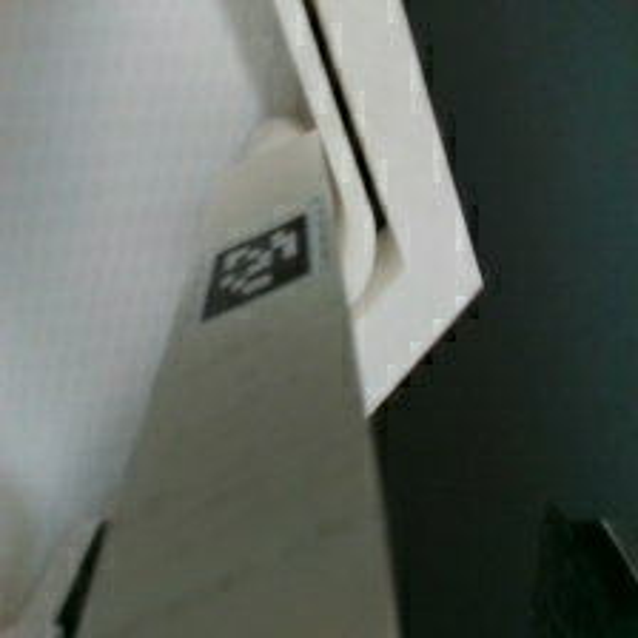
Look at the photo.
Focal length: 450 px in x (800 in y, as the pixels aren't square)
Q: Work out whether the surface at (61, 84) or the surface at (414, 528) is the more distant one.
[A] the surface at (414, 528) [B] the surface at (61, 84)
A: A
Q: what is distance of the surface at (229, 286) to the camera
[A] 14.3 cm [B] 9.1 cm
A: B
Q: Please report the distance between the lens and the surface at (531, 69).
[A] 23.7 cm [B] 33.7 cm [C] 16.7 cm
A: C
